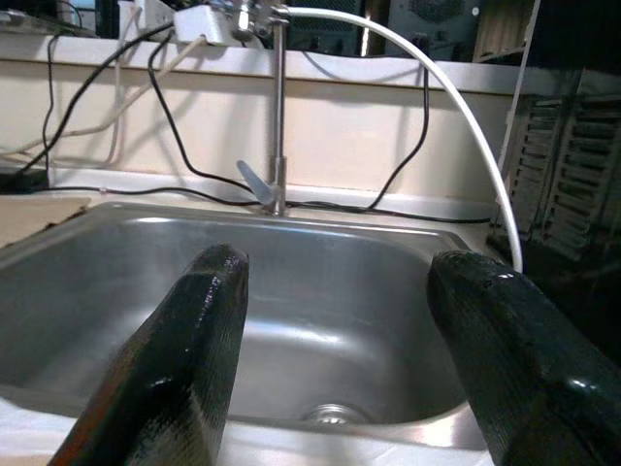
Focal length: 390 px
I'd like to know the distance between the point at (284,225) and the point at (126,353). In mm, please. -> 487 mm
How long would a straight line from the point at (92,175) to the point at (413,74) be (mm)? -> 525 mm
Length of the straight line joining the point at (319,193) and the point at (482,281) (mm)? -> 544 mm
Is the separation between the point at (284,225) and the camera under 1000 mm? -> Yes
